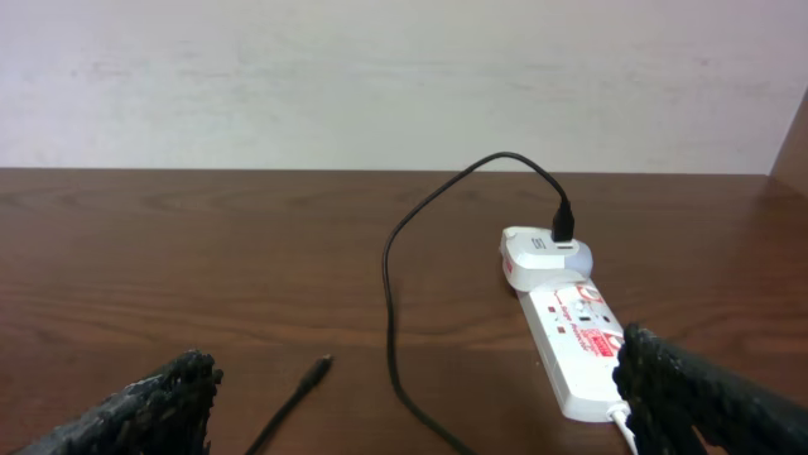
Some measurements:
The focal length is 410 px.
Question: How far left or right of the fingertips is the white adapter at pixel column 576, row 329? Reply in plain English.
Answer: It comes to 12.2 cm right.

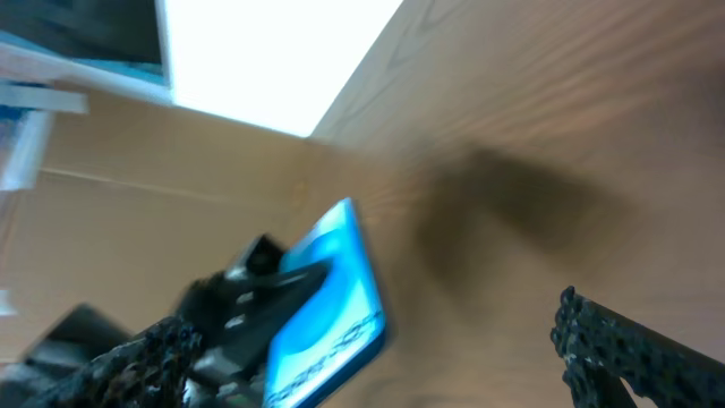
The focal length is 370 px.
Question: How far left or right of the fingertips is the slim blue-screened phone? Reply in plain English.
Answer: It comes to 1.4 cm left.

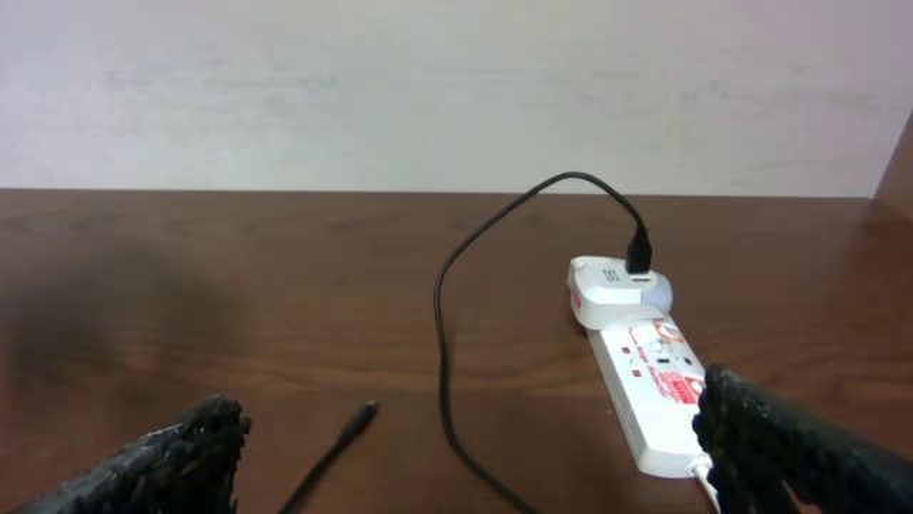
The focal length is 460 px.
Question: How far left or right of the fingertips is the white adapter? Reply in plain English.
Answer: It comes to 12.3 cm right.

